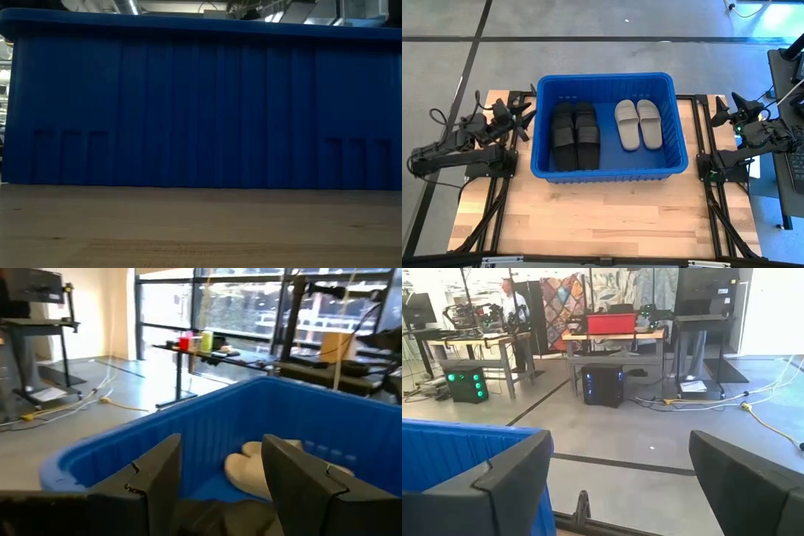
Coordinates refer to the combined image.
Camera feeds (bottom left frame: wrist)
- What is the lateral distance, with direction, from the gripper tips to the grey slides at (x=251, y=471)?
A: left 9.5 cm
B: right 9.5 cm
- B
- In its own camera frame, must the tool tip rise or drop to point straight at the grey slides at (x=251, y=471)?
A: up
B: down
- B
